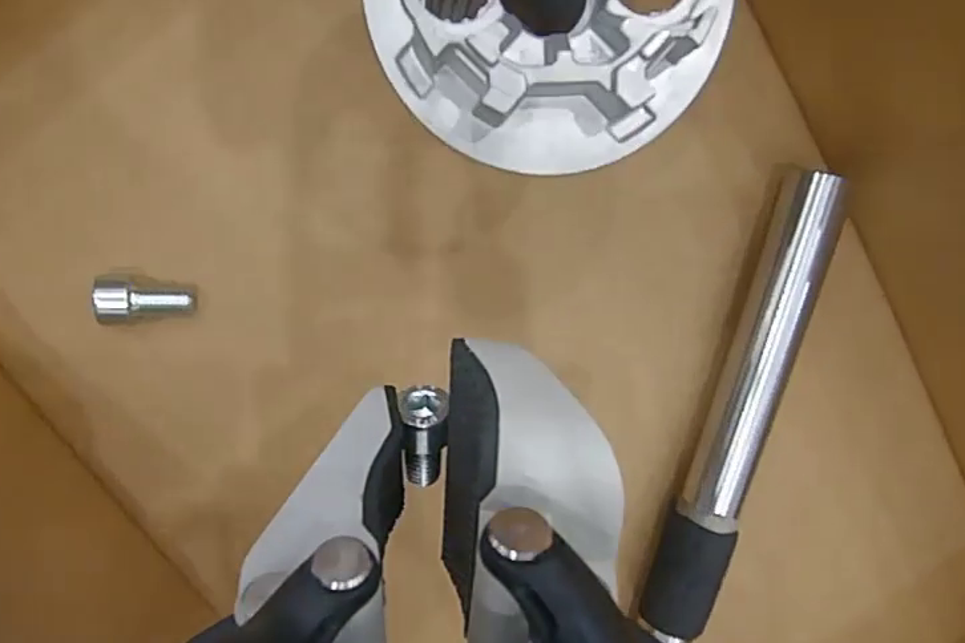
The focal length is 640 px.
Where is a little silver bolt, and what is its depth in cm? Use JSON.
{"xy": [140, 302], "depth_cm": 15.7}
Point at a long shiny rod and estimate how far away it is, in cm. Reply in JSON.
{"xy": [762, 350], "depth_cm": 15.8}
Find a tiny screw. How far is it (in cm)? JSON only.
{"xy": [423, 433], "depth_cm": 11.8}
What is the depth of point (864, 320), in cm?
17.0
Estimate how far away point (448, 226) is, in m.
0.16
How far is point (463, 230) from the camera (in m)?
0.16
